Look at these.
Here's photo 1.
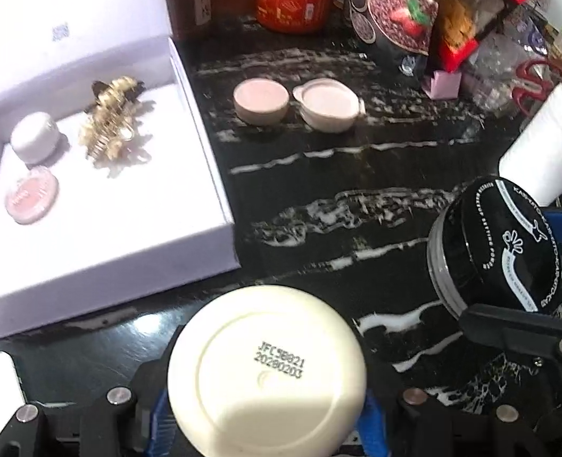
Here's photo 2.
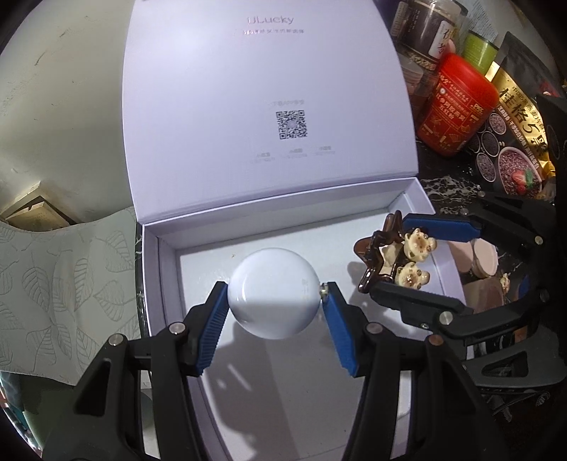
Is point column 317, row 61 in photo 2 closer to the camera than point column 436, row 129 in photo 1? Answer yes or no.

Yes

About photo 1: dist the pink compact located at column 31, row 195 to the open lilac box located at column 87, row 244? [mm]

79

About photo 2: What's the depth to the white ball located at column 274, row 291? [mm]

103

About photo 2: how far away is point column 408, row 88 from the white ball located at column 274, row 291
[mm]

238

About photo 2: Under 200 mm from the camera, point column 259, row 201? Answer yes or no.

Yes

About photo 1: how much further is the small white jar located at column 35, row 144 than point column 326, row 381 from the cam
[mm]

150

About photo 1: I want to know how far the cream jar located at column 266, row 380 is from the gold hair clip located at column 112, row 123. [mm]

251

